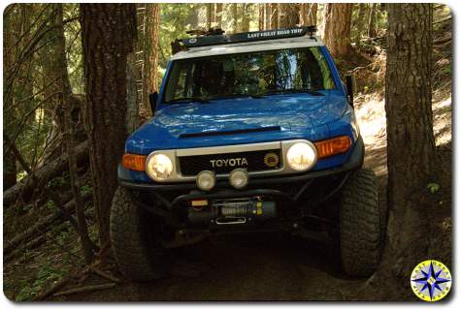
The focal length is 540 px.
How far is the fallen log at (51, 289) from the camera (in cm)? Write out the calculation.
Edges: (35, 301), (69, 278)
Real size ≈ 35.2 cm
Size in the image = sqrt((69 - 35)^2 + (301 - 278)^2) = 41 px
Distance from the camera = focal length * real size / size in the image = 540 * 35.2 / 41 = 463.6 cm
